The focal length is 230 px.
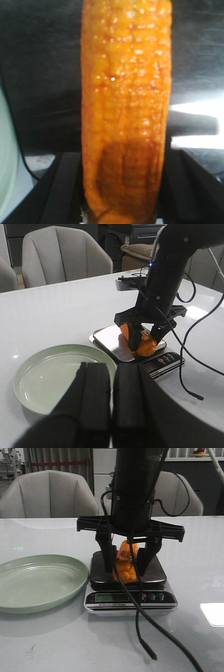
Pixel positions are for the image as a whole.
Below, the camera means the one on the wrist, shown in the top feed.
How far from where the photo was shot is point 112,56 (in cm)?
8.6

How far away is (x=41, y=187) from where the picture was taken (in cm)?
8.9

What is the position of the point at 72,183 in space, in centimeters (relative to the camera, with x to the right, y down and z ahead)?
(-1.6, 2.8, 9.2)

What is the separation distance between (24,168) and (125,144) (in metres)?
0.125

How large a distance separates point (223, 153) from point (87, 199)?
3.22 inches

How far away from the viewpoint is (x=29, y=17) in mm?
123

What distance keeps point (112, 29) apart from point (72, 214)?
0.229 feet

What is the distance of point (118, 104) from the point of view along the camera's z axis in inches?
3.49

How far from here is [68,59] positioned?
12.6 centimetres

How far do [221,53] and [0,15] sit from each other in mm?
118

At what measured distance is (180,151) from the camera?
11.2 centimetres

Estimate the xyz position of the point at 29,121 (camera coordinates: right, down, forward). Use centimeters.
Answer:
(-4.9, 0.6, 13.8)

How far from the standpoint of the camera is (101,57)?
0.285 feet

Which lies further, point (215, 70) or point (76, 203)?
point (215, 70)

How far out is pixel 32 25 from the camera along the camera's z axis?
12.4 cm

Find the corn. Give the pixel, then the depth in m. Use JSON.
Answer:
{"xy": [125, 92], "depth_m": 0.088}

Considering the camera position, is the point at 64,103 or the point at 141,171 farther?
the point at 64,103
